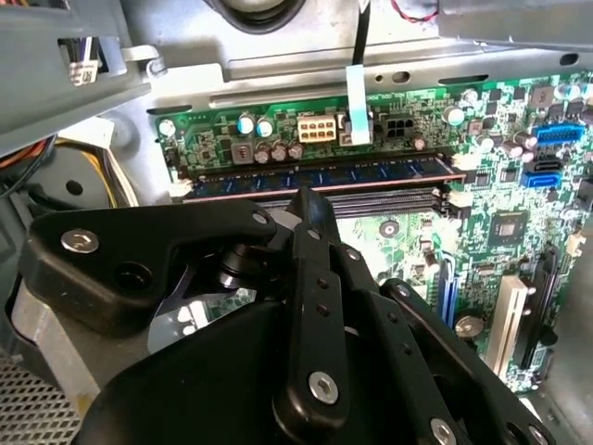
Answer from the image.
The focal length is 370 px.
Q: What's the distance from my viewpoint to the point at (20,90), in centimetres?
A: 10.8 centimetres
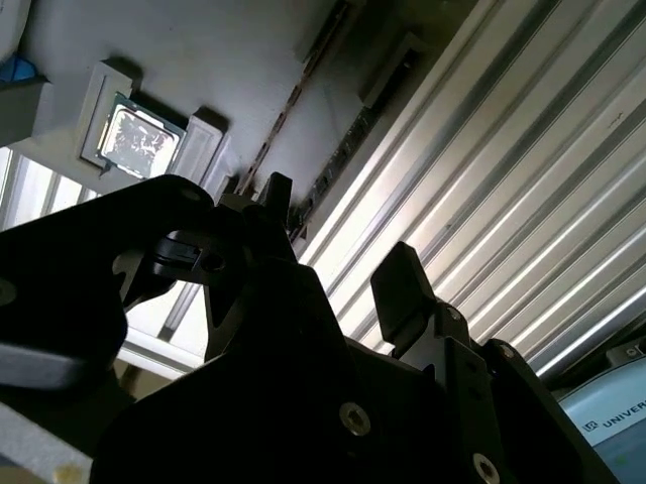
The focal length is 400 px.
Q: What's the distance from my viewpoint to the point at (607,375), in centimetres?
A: 26.0 centimetres
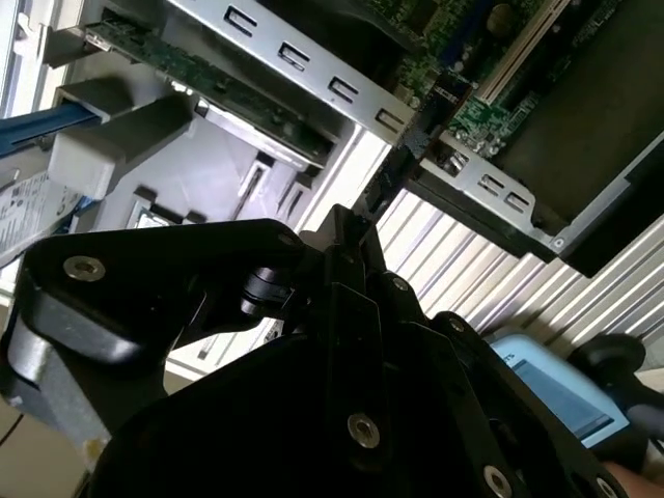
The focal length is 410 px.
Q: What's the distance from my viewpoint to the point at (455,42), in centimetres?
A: 28.9 centimetres
